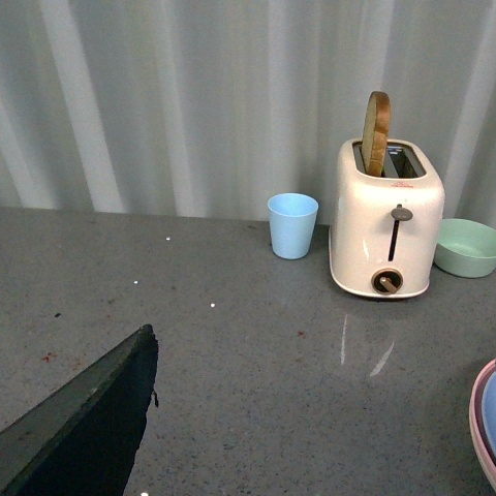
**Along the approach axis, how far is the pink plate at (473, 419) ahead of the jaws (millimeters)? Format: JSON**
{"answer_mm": 155}

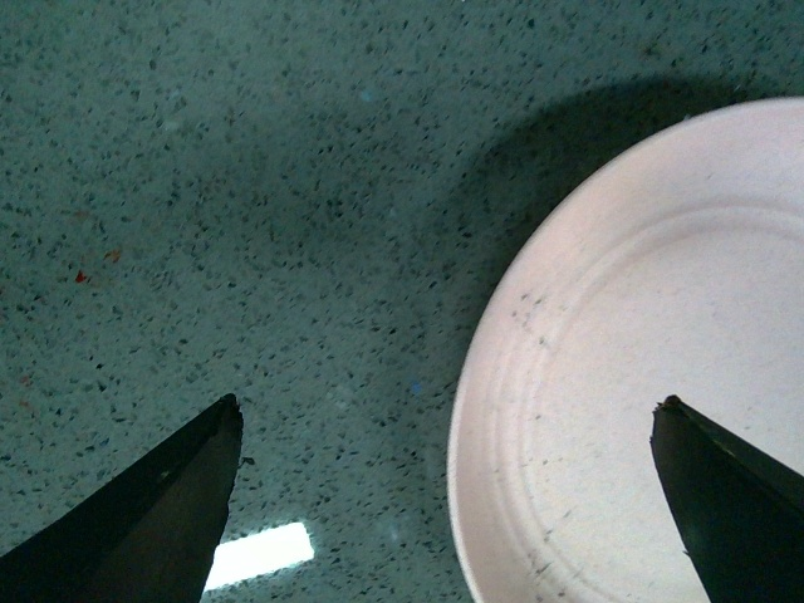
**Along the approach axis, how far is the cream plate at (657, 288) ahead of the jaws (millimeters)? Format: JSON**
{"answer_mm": 77}

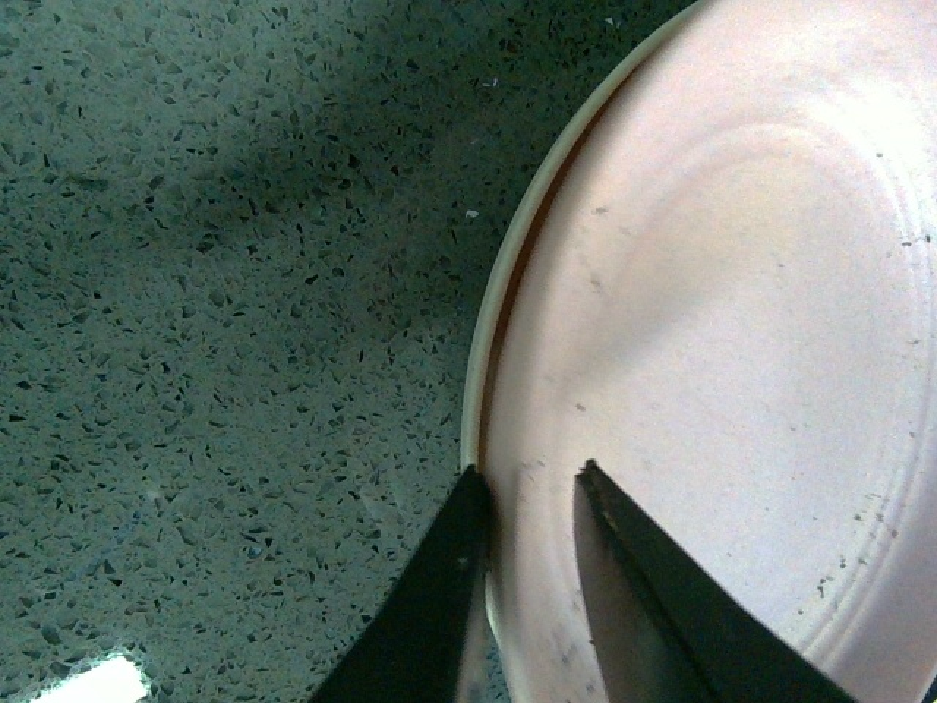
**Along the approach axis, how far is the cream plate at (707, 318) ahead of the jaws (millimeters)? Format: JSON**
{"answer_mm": 48}

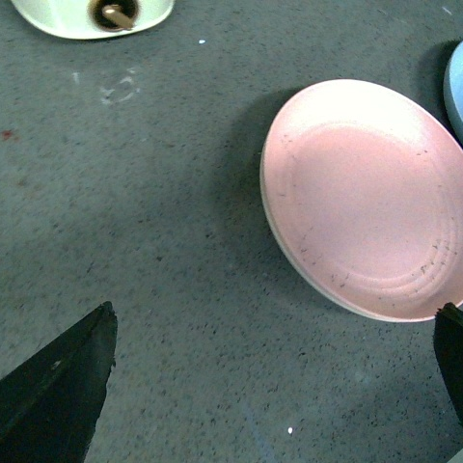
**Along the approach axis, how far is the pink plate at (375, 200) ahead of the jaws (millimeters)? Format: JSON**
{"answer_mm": 235}

